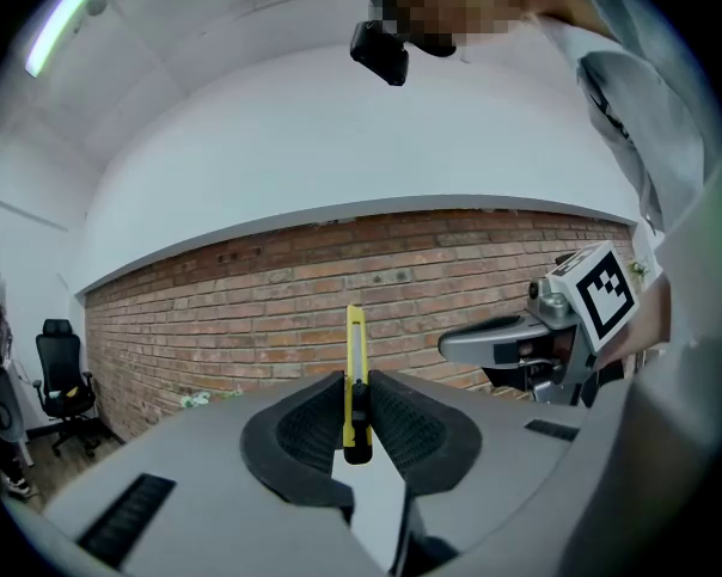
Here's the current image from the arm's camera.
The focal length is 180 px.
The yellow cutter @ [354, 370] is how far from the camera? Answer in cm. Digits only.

11.8

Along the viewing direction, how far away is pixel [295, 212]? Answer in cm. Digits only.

53.4

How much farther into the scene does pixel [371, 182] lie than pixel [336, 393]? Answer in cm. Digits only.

43.1

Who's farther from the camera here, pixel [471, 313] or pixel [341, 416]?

pixel [471, 313]

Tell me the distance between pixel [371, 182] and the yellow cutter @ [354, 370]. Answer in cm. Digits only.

57.6

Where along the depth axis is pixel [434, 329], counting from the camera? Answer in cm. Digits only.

61.4

